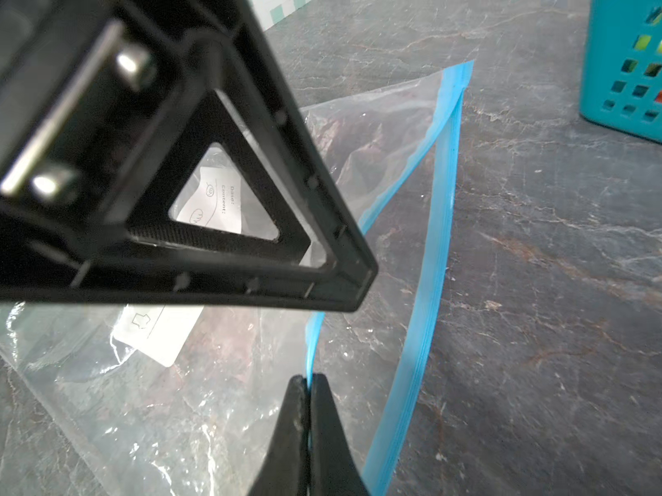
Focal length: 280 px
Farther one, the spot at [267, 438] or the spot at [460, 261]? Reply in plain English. The spot at [460, 261] is further away.
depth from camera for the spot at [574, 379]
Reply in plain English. It's about 143 millimetres away.
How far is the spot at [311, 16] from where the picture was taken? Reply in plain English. 462 millimetres from the camera.
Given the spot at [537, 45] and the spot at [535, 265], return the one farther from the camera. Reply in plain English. The spot at [537, 45] lies farther out.
